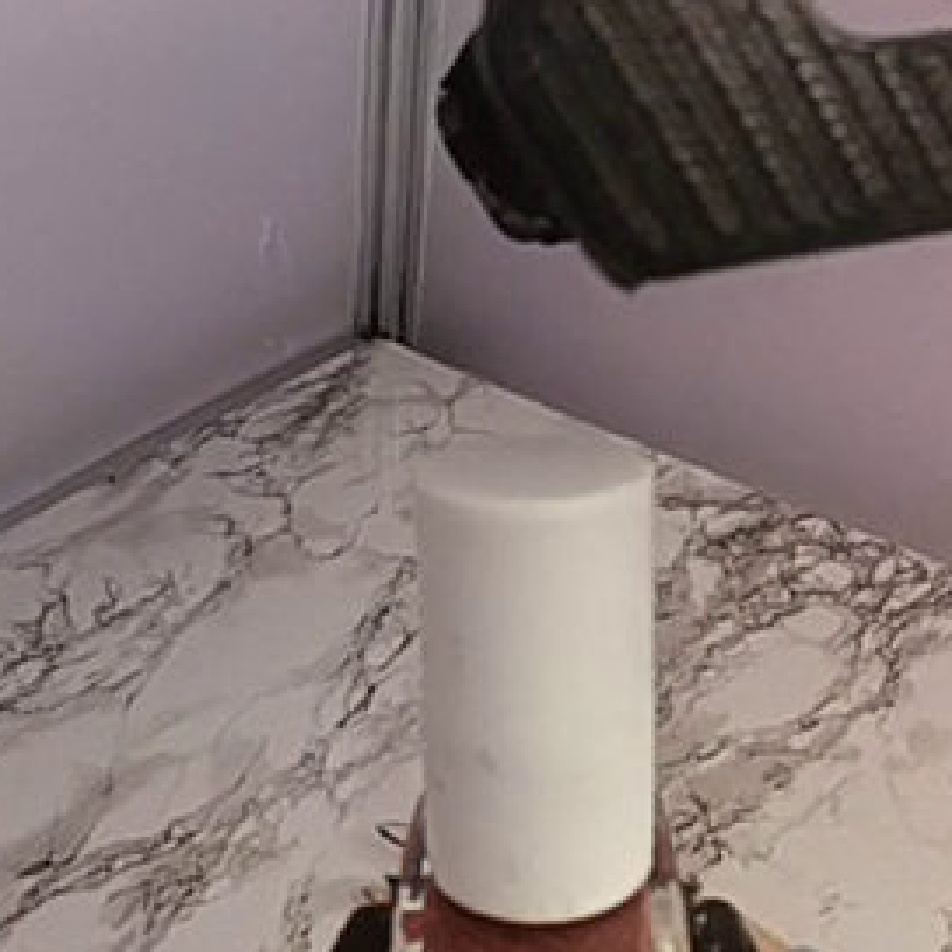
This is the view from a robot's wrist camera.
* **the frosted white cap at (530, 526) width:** 15 mm
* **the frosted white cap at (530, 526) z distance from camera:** 70 mm
